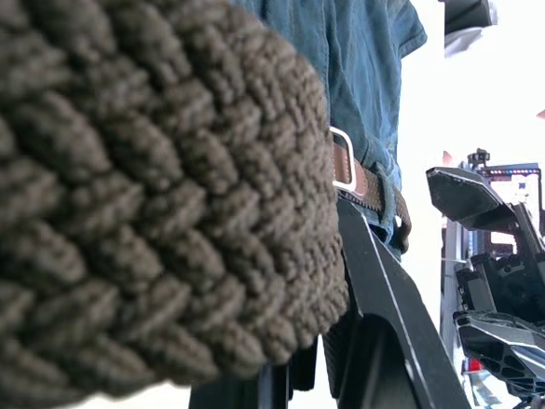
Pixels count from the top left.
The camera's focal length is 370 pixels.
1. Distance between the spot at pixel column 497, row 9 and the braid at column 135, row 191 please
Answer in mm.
My estimate is 1100 mm.
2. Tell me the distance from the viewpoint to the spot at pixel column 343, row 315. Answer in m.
Roughly 0.062 m from the viewpoint.
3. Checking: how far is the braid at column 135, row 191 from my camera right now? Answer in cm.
4.3 cm or so.
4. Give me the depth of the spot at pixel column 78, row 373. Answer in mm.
39 mm from the camera.
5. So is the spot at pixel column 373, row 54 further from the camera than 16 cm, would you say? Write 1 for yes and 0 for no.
1
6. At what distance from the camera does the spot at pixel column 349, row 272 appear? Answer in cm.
The spot at pixel column 349, row 272 sits about 6.4 cm away.
